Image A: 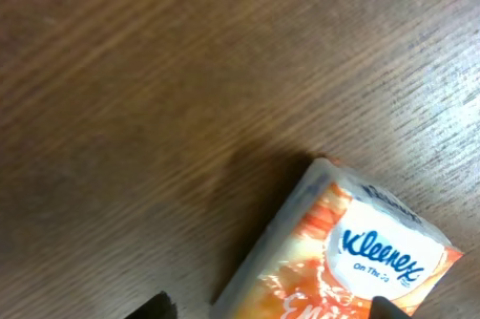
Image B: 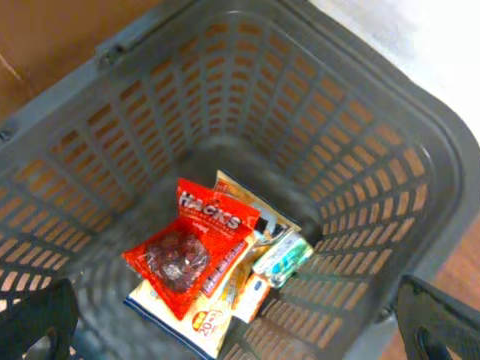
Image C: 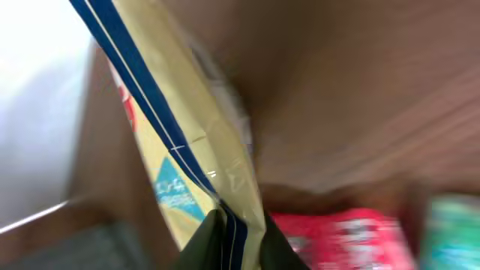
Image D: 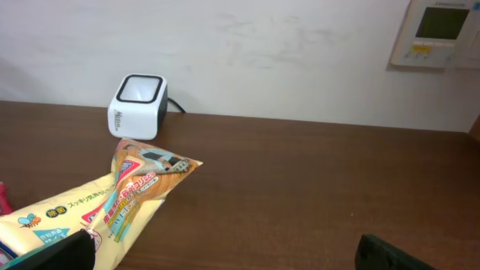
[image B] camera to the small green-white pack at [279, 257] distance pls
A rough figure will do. Roughly 0.41 m
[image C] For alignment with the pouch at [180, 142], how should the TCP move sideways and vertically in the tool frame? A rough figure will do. Left 0.02 m; up 0.04 m
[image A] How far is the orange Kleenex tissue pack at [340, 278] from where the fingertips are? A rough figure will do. Roughly 0.02 m
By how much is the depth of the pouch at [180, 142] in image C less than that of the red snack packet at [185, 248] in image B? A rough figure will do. 0.34 m
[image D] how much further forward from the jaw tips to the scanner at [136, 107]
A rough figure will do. Roughly 0.39 m
